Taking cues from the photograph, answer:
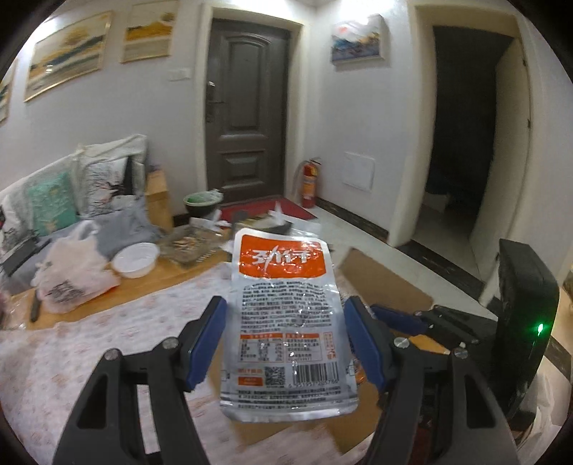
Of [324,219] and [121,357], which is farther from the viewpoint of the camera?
[324,219]

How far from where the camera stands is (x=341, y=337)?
0.366 feet

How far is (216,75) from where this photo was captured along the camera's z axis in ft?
4.878

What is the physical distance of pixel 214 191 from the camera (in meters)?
1.507

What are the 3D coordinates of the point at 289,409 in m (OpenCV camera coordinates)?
(0.002, 0.082, 0.084)

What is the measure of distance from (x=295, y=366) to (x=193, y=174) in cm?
184.1

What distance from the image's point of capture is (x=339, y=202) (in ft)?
6.618

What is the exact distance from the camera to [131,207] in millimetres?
1154

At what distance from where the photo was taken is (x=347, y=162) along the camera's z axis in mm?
1791

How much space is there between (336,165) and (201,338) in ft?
6.693

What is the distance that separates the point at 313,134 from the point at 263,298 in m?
2.221

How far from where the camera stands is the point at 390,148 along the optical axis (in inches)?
55.10

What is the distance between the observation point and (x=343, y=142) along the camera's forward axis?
5.756 feet

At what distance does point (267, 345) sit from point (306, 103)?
2.283 m

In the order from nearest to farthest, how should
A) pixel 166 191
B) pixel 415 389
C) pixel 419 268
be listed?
pixel 415 389 < pixel 166 191 < pixel 419 268

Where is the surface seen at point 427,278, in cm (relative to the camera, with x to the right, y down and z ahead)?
(96.8, 24.9, 126.2)

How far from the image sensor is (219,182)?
2.024 meters

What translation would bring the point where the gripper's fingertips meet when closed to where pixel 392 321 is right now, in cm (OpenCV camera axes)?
(9.9, 3.9, 4.5)

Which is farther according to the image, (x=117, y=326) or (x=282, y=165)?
(x=282, y=165)

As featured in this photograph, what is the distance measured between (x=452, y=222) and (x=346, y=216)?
1.539 metres

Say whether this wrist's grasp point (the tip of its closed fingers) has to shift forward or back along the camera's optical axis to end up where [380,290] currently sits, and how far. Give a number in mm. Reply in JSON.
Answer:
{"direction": "forward", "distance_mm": 144}

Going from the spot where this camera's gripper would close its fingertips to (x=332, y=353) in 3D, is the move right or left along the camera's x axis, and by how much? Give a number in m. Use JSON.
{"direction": "right", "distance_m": 0.025}

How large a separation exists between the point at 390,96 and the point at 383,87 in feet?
0.351

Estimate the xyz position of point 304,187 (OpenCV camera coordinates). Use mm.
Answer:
(186, -542, 2132)

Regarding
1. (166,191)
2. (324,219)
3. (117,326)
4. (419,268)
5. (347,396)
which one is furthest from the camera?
(324,219)

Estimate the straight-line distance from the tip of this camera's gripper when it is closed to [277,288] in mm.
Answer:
8

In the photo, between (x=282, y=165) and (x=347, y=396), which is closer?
(x=347, y=396)
